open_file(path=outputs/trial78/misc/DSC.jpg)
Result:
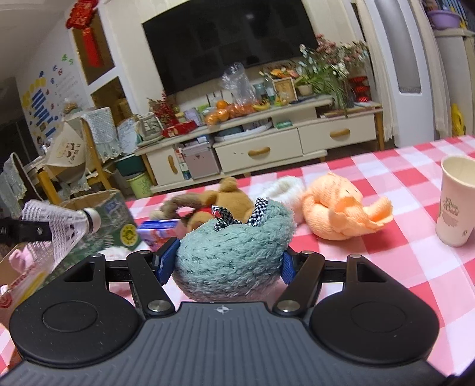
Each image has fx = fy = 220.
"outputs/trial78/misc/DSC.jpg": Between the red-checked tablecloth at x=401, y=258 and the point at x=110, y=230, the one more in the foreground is the red-checked tablecloth at x=401, y=258.
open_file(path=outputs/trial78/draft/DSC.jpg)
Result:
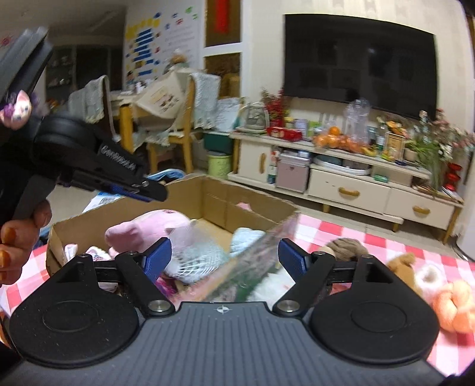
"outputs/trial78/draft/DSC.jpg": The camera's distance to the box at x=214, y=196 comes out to 15.8 inches.
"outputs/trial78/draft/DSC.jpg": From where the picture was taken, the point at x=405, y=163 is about 39.2 inches away.
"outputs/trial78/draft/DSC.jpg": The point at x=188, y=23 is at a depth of 66.2 inches.
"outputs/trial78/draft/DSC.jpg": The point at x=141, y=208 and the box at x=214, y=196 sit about 5.3 inches from each other.
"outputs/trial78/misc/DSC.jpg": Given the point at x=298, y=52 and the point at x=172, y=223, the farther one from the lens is the point at x=298, y=52.
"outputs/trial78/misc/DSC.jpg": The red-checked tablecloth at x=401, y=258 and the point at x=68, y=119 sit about 68.8 inches from each other.
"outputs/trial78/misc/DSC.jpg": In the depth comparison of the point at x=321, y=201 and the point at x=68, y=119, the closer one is the point at x=321, y=201.
